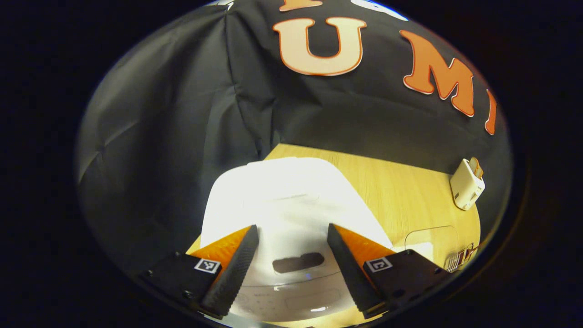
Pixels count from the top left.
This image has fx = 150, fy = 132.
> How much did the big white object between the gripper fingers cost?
Can't tell from the photo.
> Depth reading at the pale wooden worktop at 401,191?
Approx. 42.6cm
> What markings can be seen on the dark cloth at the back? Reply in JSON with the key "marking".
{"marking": "large letters in orange and cream"}
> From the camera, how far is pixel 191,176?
Approx. 57.6cm
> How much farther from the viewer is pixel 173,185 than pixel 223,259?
Approx. 41.0cm
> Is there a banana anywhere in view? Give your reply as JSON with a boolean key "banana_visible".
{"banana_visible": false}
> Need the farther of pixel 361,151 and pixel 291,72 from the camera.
Pixel 361,151
